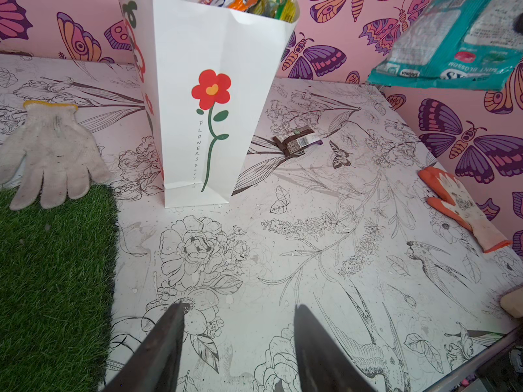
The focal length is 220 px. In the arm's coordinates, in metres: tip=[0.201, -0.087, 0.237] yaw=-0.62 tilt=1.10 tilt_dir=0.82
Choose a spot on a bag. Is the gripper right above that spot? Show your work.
Bag: at (208, 52)
Going straight down, the gripper lands at: (190, 345)
Offset right in the image ≈ -0.026 m (as if seen from straight overhead; perspective puts the point's pixel right of the landing spot)
Offset up in the image ≈ 0.186 m
Image right, in the arm's axes = (cos(yaw), sin(yaw)) = (cos(-0.62), sin(-0.62)) = (0.814, -0.581)
Image up, in the arm's axes = (-sin(yaw), cos(yaw)) = (0.581, 0.814)
Move = offset right * image right + offset up * image up = -0.026 * (0.814, -0.581) + 0.186 * (0.581, 0.814) = (0.087, 0.167) m
Target = tip + move = (0.201, -0.087) + (0.087, 0.167) = (0.288, 0.080) m
Distance to move = sqrt(0.087^2 + 0.167^2) = 0.188 m
Lined up (within 0.02 m)? 0.188 >= 0.02, so no
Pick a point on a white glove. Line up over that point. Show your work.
White glove: at (57, 146)
Going straight down, the gripper lands at: (190, 345)
Offset right in the image ≈ -0.243 m
Offset up in the image ≈ 0.255 m
Image right, in the arm's axes = (cos(yaw), sin(yaw)) = (cos(-0.62), sin(-0.62)) = (0.814, -0.581)
Image up, in the arm's axes = (-sin(yaw), cos(yaw)) = (0.581, 0.814)
Move = offset right * image right + offset up * image up = -0.243 * (0.814, -0.581) + 0.255 * (0.581, 0.814) = (-0.050, 0.349) m
Target = tip + move = (0.201, -0.087) + (-0.050, 0.349) = (0.151, 0.262) m
Distance to move = sqrt((-0.050)^2 + 0.349^2) = 0.353 m
Lined up before moving (within 0.02 m)? 0.353 >= 0.02, so no
